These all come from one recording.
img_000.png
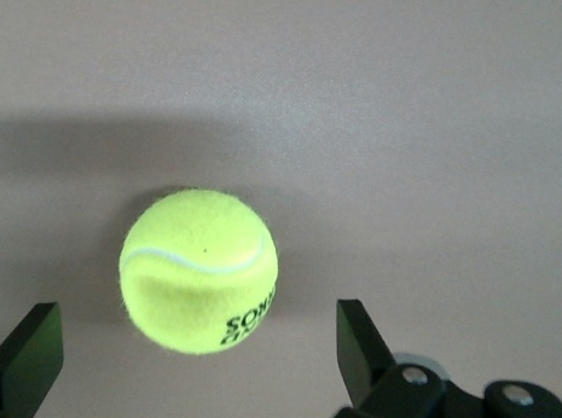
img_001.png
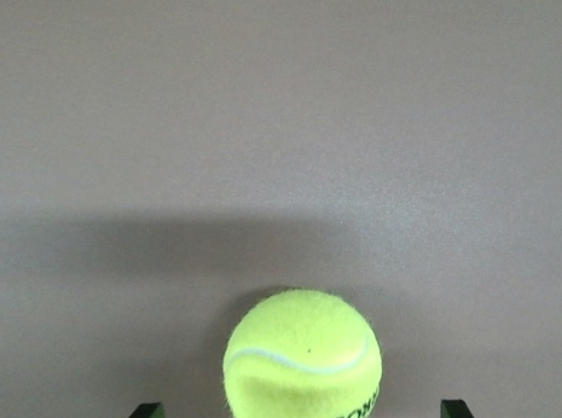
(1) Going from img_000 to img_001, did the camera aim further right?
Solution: no
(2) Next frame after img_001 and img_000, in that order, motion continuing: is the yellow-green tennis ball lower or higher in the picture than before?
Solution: higher
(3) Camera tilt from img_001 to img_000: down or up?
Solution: down
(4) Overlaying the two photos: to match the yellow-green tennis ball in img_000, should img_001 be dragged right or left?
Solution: left
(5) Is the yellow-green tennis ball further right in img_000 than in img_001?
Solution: no
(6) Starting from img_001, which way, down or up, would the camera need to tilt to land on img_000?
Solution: down
